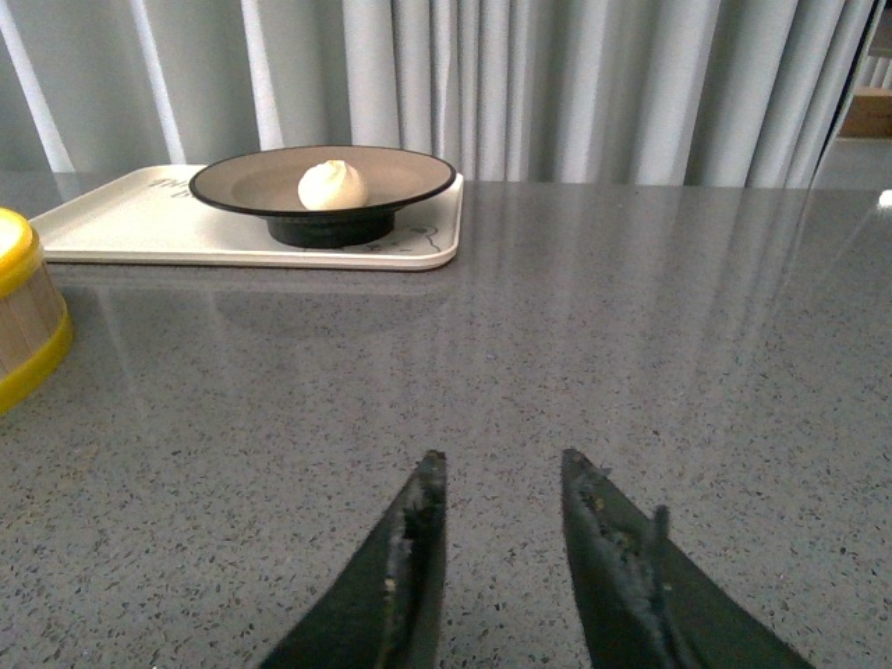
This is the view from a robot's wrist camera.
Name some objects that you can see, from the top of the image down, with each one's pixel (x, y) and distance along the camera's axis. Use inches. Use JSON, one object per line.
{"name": "grey curtain", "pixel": [683, 92], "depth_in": 24.4}
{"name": "black bowl", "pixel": [262, 184], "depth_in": 20.7}
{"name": "white tray", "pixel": [149, 215], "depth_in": 21.6}
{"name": "yellow cylindrical container", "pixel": [35, 324], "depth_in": 11.8}

